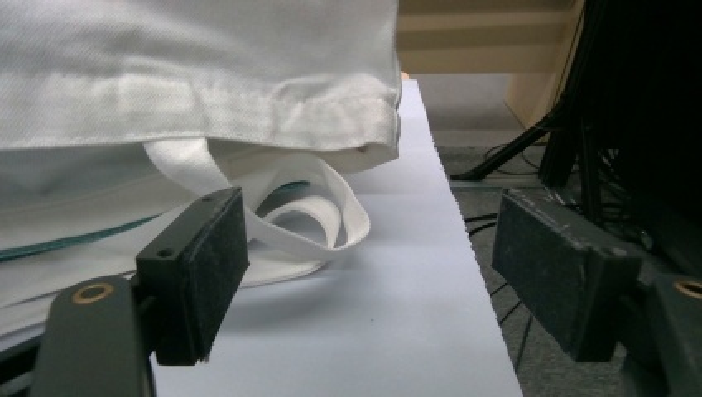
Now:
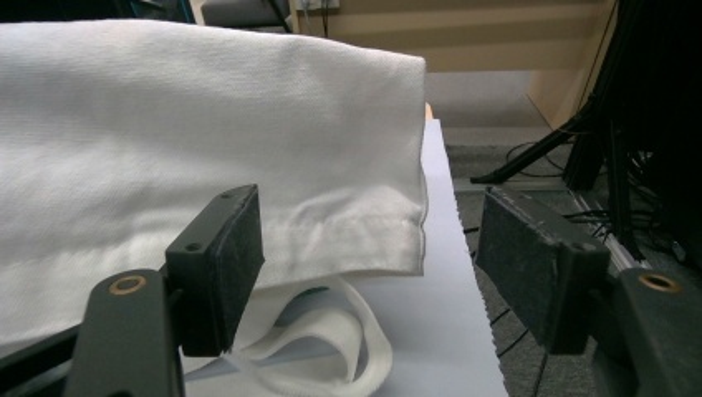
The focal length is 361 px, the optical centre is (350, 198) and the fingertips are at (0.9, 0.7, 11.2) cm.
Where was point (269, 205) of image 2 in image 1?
[252, 78]
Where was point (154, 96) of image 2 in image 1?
out of view
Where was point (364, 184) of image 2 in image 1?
[343, 72]
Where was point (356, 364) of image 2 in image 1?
[336, 238]
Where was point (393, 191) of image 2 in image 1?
[369, 76]
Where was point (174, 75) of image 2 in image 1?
out of view
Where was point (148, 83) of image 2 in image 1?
out of view
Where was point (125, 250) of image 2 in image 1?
[114, 83]
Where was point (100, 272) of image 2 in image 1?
[90, 98]
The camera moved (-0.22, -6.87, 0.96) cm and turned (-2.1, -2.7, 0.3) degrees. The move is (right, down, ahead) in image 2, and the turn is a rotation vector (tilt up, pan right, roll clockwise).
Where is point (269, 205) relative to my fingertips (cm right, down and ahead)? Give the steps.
In image 1: (252, 78)
Lens distortion: small
With the camera's turn undone = (252, 78) rotated by (2.1, 2.7, -0.3) degrees = (268, 65)
Disparity in y = 65 - 205 = -140 px
Pixels from centre = 65 - 198 = -133 px
Depth = (focal length * move down - pixels from centre * move ahead) / disparity = (361 * (-6.87) - (-133) * 0.96) / (-140) = (-2480.07 - (-127.68)) / (-140) = -2352.39 / (-140) = 16.8 cm
Right of the camera = (x - centre x) * depth / focal length = (269 - 350) * 16.8 / 361 = -3.8 cm
Down from the camera = (y - centre y) * depth / focal length = (205 - 198) * 16.8 / 361 = 0.3 cm
From the fingertips = (right, down, depth) - fingertips = (-3.8, 0.3, 16.8) - (0.9, 0.7, 11.2) = (-4.7, -0.4, 5.6) cm
Between the fingers? no
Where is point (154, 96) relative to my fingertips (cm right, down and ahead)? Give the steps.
In image 1: out of view, so can't triangulate
Depth by eye: about 13.7 cm
Right of the camera = (x - centre x) * depth / focal length = (154 - 350) * 13.7 / 361 = -7.4 cm
Down from the camera = (y - centre y) * depth / focal length = (96 - 198) * 13.7 / 361 = -3.9 cm
From the fingertips = (right, down, depth) - fingertips = (-7.4, -3.9, 13.7) - (0.9, 0.7, 11.2) = (-8.3, -4.6, 2.5) cm
Between the fingers? no
